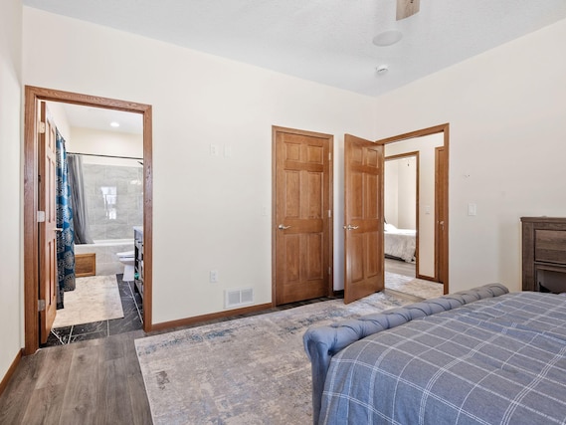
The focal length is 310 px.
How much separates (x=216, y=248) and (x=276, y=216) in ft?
2.50

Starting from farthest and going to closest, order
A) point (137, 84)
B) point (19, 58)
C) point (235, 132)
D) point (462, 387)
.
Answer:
point (235, 132), point (137, 84), point (19, 58), point (462, 387)

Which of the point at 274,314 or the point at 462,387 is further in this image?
the point at 274,314

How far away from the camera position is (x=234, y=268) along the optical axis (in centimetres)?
323

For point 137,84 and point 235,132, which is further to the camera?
point 235,132

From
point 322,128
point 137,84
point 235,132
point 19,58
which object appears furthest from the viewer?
point 322,128

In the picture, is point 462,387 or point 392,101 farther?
point 392,101

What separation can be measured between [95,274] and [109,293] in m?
1.21

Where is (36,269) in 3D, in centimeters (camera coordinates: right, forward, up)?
(-192, 234, -44)

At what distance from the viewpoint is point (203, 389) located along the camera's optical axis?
1.88m

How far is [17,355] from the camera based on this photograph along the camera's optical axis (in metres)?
2.13

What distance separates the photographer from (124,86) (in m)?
2.66

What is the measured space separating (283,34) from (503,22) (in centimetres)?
180

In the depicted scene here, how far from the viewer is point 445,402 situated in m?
0.78

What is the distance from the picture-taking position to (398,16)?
6.40 feet

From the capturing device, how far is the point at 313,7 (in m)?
2.36

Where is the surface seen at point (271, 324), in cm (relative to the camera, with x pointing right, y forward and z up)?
(-12, 293, -106)

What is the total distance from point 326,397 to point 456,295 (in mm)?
951

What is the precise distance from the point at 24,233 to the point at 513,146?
4.18 metres

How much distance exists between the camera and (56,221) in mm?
3191

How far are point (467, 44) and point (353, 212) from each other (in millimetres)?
1917

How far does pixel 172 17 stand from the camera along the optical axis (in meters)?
2.45

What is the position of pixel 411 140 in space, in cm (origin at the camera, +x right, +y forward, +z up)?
(214, 530, 120)
